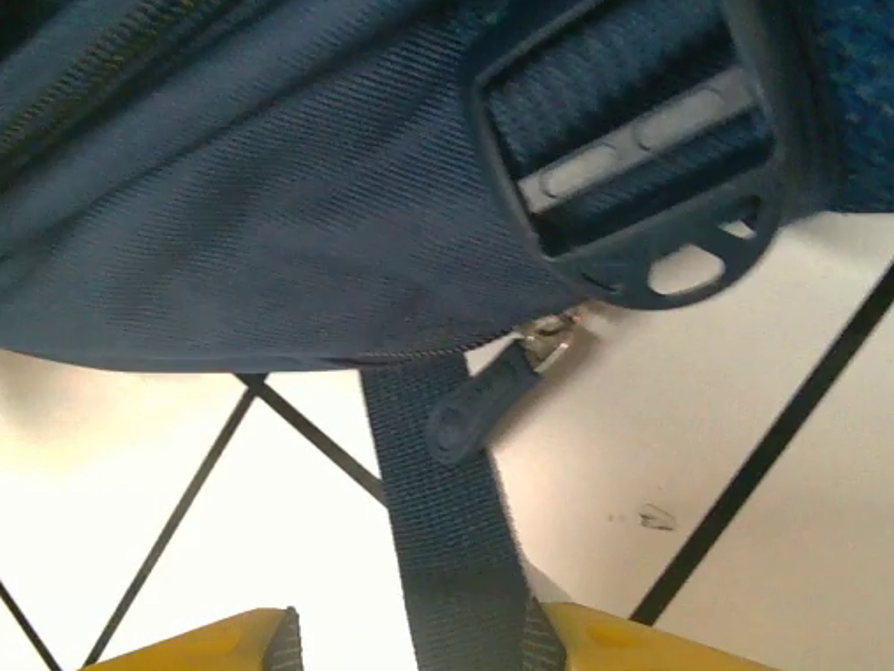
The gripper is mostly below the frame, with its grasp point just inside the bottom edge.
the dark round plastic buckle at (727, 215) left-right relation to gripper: right
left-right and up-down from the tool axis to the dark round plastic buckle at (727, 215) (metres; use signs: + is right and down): (0.038, -0.054)
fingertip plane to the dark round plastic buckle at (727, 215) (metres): 0.015
